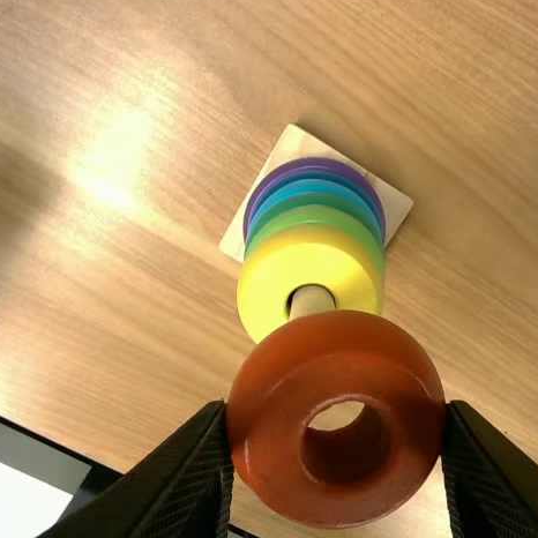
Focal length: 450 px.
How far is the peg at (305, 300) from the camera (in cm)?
14.3
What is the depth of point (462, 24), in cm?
25.0
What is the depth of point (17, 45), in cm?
24.1
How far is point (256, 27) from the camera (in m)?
0.245
